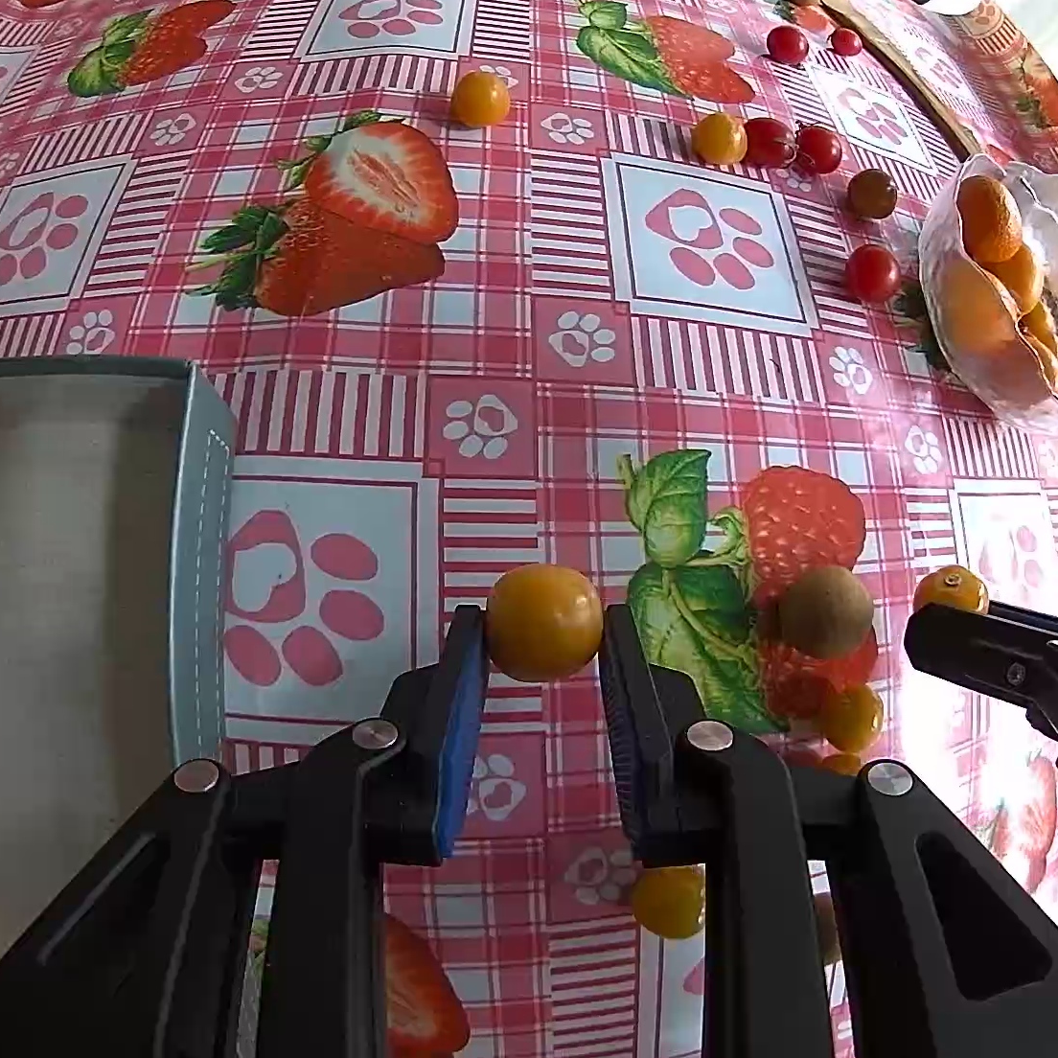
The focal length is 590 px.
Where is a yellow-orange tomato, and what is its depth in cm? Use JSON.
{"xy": [540, 609], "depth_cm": 10.9}
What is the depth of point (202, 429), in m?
0.12
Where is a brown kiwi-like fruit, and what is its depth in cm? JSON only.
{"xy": [823, 609], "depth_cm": 13.9}
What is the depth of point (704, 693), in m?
0.15
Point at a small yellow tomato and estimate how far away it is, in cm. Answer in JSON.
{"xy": [669, 895], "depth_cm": 11.6}
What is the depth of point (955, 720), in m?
0.16
